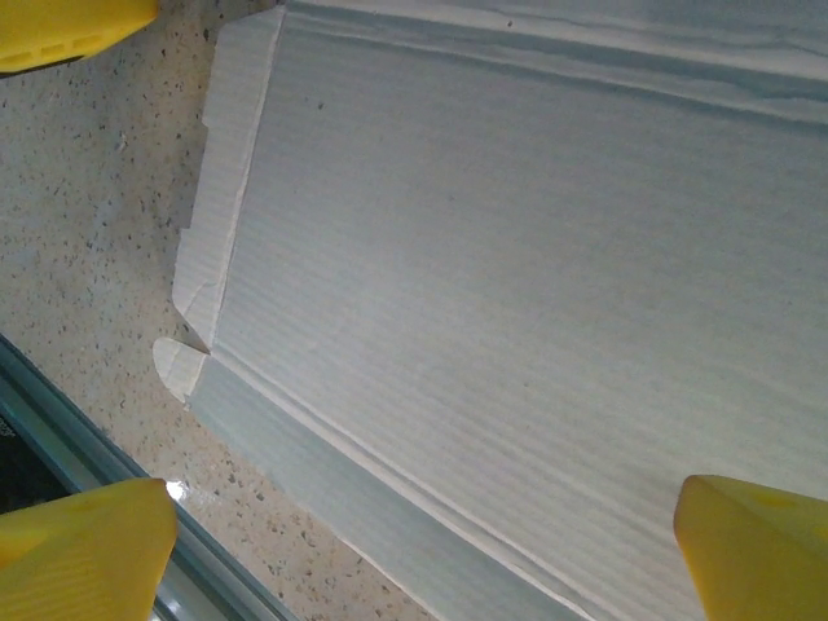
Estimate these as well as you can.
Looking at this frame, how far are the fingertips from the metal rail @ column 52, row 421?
29.1 cm

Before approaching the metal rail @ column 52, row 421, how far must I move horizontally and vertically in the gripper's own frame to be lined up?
21.3 cm to the left, then 11.1 cm down

